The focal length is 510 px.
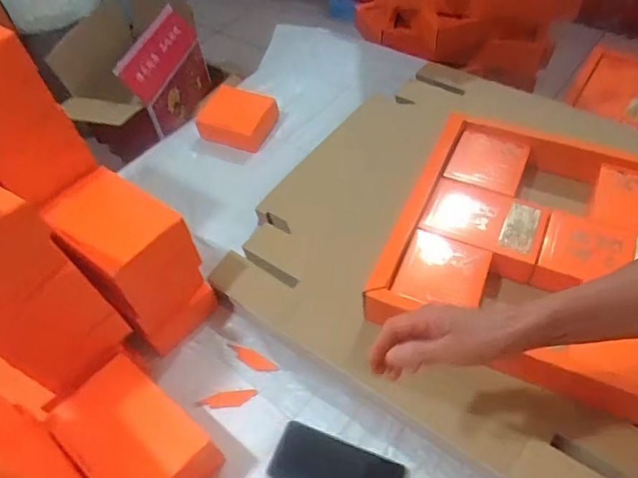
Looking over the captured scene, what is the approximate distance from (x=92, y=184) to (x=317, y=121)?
59.8 centimetres

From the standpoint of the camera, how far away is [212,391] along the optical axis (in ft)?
2.332

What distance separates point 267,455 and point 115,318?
0.262 metres

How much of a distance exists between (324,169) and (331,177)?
2.8cm

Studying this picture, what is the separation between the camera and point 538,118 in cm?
116.2

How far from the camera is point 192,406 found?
2.280ft

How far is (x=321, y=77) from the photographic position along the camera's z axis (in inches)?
45.94

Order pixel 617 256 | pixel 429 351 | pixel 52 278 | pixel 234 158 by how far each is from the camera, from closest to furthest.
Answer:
pixel 429 351 < pixel 52 278 < pixel 617 256 < pixel 234 158

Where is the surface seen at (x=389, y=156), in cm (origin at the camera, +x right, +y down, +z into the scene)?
(15.1, -17.6, 107.8)

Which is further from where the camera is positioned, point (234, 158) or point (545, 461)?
point (234, 158)

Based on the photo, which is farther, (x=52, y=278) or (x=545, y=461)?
(x=545, y=461)

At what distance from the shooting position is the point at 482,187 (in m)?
0.813

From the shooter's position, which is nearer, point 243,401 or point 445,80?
point 243,401

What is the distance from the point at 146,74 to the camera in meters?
1.657

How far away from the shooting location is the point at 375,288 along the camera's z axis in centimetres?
66.3

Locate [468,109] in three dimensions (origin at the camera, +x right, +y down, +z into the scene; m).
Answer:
(0.323, -0.280, 1.090)

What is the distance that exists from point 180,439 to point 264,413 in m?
0.145

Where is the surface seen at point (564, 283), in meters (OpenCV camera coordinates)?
(0.345, 0.062, 0.707)

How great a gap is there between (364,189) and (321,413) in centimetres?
55.6

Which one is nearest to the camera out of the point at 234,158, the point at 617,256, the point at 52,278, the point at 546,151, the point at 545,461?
the point at 52,278

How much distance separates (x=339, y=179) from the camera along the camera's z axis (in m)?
1.065

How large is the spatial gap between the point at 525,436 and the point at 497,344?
26.9cm

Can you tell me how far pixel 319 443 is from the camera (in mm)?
650
